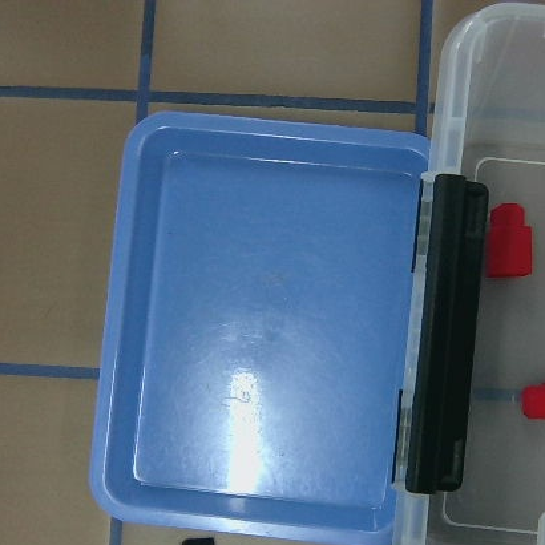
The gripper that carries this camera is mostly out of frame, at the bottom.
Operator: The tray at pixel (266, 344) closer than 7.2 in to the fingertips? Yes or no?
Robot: No.
